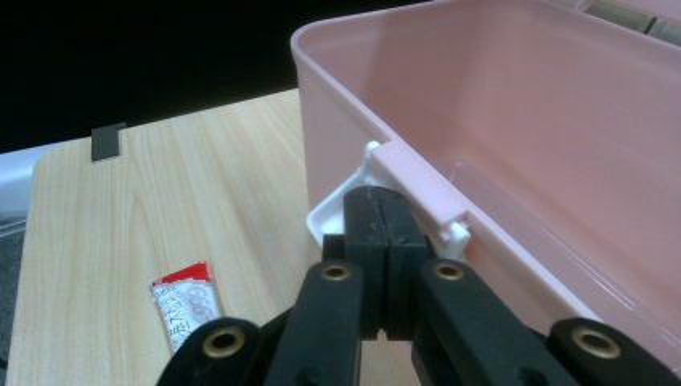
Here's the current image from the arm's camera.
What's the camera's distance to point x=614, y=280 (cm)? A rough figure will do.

around 22 cm

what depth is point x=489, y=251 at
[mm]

around 76 mm

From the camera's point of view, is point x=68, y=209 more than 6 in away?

yes

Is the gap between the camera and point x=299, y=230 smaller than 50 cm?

yes

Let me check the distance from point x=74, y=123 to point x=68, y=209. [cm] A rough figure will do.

around 18 cm

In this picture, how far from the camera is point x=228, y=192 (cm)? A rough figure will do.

around 26 cm

